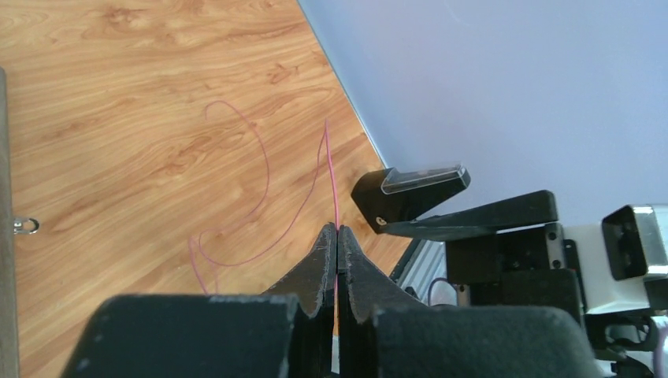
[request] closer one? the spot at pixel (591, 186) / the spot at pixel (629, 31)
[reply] The spot at pixel (629, 31).
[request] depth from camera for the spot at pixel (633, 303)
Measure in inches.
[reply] Roughly 8.1 inches.
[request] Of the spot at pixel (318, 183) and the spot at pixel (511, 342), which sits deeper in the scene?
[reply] The spot at pixel (318, 183).
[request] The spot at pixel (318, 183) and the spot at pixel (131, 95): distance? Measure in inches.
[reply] Roughly 11.8 inches.
